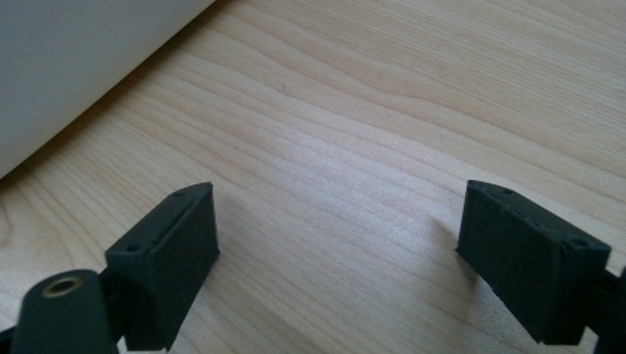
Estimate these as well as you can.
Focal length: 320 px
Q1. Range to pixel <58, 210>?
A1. Approximately 113 mm.

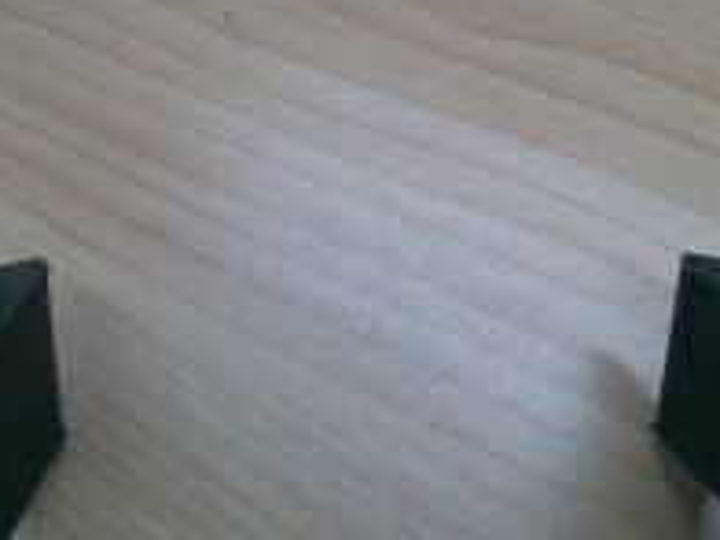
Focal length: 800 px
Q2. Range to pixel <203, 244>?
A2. Approximately 119 mm.

